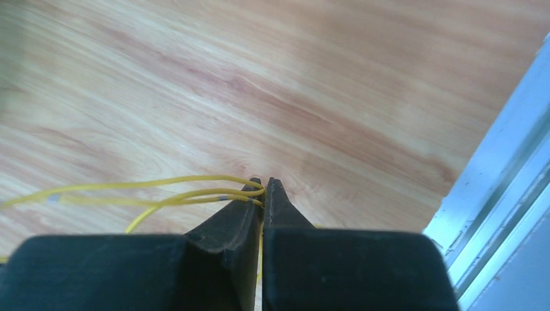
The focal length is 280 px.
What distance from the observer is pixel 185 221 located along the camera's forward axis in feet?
0.71

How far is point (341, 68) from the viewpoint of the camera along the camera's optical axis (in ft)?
0.54

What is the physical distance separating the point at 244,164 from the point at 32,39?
188mm

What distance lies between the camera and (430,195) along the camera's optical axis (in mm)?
169

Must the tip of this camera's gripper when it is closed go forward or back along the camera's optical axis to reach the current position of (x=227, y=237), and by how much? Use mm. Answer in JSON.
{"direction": "back", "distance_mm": 75}

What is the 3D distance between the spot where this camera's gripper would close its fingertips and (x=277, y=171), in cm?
4.1

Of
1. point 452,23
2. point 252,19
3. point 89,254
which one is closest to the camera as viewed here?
point 89,254

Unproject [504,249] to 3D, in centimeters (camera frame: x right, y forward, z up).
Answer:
(16.0, 18.9, -6.6)

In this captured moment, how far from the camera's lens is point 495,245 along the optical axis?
7.39 inches

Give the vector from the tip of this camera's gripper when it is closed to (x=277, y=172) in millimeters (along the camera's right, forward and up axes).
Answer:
(9, 39, 6)

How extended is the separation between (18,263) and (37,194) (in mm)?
280

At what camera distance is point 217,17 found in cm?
17.3

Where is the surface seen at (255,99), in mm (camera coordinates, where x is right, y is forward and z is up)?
(-11, 180, 35)

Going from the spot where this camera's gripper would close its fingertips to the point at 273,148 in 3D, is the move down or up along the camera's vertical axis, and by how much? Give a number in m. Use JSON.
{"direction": "up", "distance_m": 0.021}

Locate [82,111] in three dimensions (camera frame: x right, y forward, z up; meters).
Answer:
(-0.147, 0.214, 0.033)

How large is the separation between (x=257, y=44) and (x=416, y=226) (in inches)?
5.97

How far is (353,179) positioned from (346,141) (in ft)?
0.08

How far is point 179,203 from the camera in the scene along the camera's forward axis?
0.21 metres

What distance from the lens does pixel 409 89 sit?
0.517ft

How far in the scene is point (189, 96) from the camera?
0.19 m

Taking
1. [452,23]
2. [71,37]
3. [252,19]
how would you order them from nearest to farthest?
[452,23]
[252,19]
[71,37]

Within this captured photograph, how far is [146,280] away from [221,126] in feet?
0.54

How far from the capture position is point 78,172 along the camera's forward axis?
0.755 ft

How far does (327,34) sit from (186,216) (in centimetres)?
16.3

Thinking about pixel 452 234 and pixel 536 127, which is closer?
pixel 536 127

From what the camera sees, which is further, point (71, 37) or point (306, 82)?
point (71, 37)

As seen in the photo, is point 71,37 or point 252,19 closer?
point 252,19
